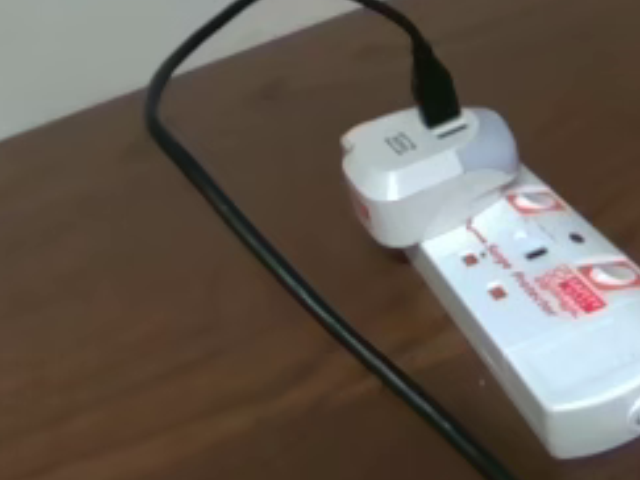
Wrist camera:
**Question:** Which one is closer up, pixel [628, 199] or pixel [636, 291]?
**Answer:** pixel [636, 291]

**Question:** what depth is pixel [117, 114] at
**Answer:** 0.586m

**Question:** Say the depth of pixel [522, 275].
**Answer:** 0.326m

